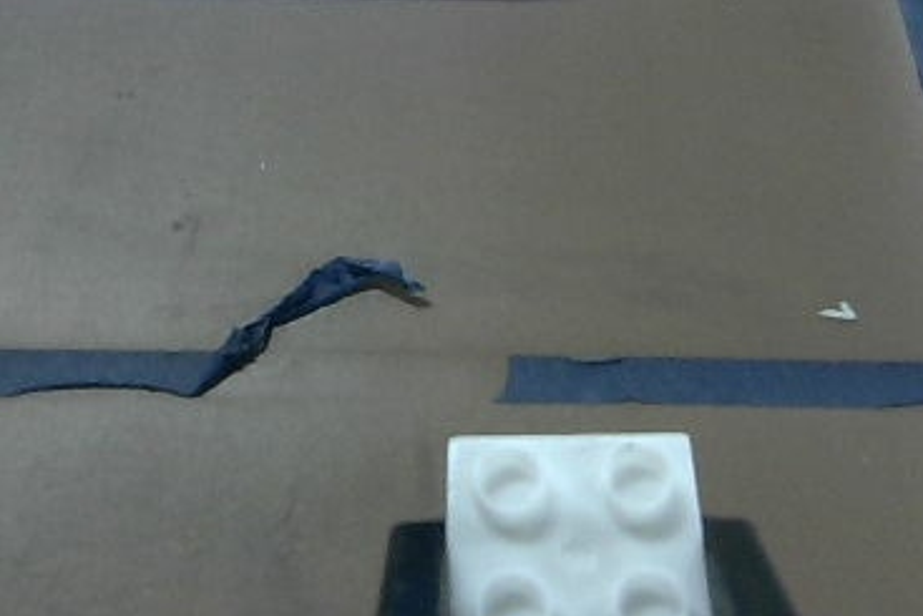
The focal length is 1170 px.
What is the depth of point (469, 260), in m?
0.244
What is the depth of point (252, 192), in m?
0.252
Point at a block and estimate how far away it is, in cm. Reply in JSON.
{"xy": [577, 589], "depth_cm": 14.0}
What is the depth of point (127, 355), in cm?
22.8
